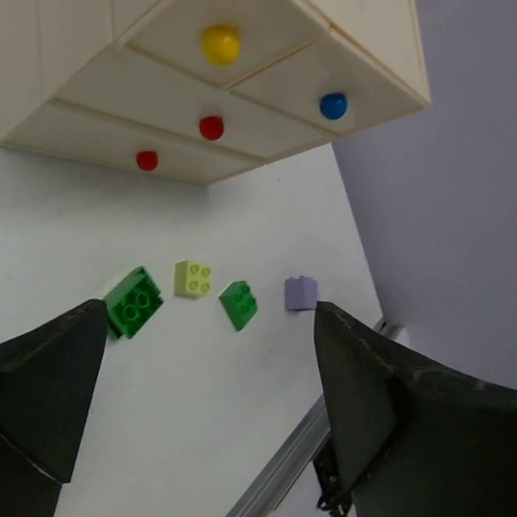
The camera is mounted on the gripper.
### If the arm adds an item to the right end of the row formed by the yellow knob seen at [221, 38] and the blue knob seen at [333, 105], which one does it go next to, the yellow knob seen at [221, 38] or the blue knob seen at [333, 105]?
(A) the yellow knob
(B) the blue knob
B

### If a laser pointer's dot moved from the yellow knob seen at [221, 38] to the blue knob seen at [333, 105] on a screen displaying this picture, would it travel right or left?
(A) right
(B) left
A

